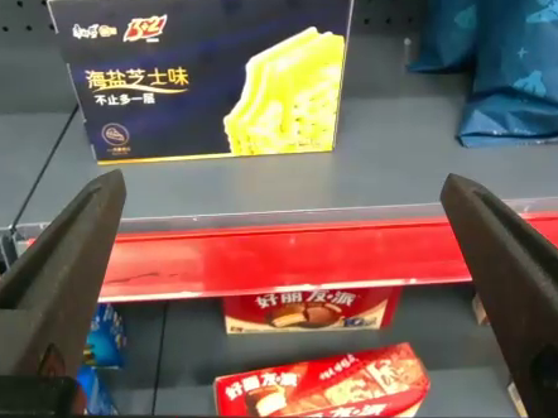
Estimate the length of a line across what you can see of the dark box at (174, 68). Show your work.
True size ~ 15.6 cm
Edges: (69, 74), (344, 61)
Size in pixels = sqrt((344 - 69)**2 + (74 - 61)**2) = 275 px
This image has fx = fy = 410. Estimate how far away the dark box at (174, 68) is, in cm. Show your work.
Depth = focal length * true size / size in pixels = 410 * 15.6 / 275 = 23.3 cm
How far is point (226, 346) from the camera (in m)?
0.60
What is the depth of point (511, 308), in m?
0.09
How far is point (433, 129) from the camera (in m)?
0.29
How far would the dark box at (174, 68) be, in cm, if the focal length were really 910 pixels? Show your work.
Depth = focal length * true size / size in pixels = 910 * 15.6 / 275 = 51.6 cm
